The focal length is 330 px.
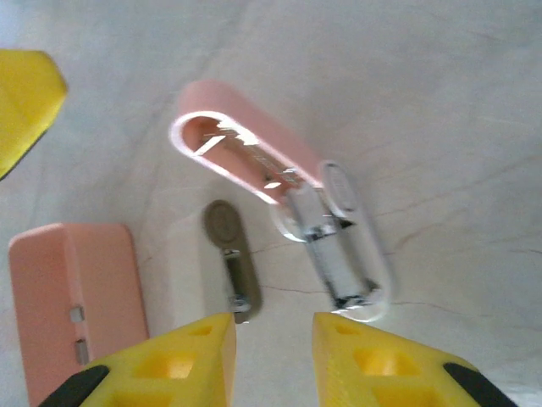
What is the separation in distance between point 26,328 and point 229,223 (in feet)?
0.79

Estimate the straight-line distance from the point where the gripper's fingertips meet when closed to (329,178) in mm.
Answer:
61

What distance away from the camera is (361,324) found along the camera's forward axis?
8.0 cm

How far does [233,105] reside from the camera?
10.1cm

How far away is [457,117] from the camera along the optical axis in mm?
117

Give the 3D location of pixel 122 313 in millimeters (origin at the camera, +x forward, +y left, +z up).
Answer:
(227, 99, -74)

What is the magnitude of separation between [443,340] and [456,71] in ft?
0.33

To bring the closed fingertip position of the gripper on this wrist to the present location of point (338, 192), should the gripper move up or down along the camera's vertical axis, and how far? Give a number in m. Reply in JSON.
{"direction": "up", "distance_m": 0.040}

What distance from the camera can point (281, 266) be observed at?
16.8 cm

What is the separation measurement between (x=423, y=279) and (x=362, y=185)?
4.4 cm

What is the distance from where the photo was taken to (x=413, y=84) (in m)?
0.12

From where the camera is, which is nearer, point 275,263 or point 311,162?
point 311,162

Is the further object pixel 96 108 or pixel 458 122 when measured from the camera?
pixel 96 108

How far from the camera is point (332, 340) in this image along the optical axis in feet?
0.24

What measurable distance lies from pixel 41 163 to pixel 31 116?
0.841 feet

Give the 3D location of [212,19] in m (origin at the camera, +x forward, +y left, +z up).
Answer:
(0.182, 0.030, 0.102)

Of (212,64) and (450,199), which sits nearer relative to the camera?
(450,199)

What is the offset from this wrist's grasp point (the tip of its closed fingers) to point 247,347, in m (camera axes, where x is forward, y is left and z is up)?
(0.093, 0.012, -0.045)

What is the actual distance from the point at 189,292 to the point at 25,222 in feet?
0.91

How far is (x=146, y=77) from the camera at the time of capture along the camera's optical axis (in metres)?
0.22

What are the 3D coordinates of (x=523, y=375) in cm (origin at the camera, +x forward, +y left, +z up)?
(11.2, -8.7, -5.8)

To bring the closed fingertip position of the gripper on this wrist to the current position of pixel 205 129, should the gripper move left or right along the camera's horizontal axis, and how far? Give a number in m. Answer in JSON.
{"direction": "left", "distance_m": 0.021}

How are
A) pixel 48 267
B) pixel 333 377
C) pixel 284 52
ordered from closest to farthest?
pixel 333 377
pixel 284 52
pixel 48 267

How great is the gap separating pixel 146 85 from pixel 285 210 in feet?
0.49

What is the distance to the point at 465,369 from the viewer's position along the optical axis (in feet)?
0.20

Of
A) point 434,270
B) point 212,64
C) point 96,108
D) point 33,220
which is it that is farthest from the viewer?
point 33,220

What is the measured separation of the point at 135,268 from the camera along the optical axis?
0.799 ft
